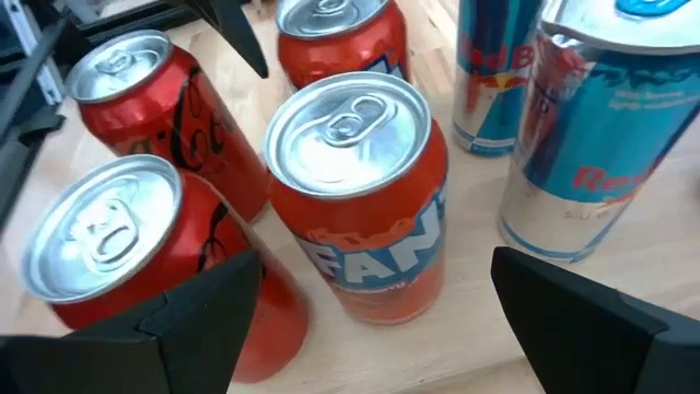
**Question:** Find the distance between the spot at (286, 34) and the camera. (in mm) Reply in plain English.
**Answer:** The spot at (286, 34) lies at roughly 163 millimeters from the camera.

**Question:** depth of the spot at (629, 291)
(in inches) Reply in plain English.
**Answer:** The spot at (629, 291) is at a depth of 7.2 inches.

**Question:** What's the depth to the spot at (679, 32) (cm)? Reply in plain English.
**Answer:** The spot at (679, 32) lies at roughly 9.3 centimeters from the camera.

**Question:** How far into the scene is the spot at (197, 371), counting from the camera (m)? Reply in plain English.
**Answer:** The spot at (197, 371) has a depth from the camera of 0.071 meters.

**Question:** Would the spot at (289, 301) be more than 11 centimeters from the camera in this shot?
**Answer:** yep

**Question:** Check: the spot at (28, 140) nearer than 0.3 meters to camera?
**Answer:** nope

